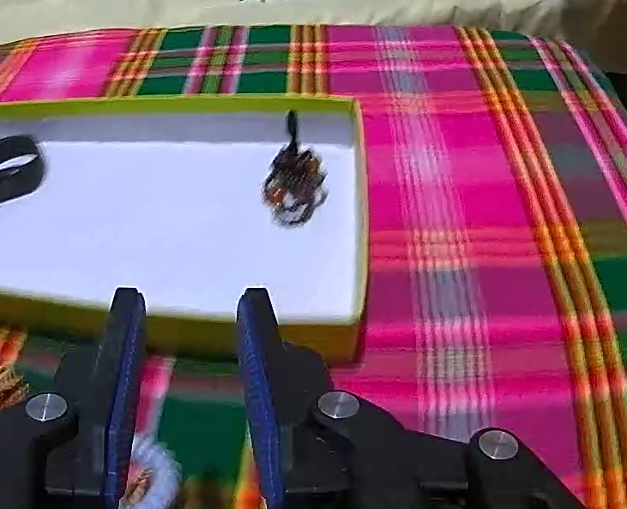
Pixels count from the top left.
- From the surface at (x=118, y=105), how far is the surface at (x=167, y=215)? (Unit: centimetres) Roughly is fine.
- 9 centimetres
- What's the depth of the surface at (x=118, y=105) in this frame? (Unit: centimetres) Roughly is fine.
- 30 centimetres
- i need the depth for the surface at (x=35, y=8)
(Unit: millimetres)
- 667 millimetres
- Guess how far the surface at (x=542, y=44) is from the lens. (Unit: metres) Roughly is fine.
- 0.39 metres
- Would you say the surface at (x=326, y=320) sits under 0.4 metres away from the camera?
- Yes
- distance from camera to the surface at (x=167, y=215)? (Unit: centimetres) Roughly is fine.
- 28 centimetres
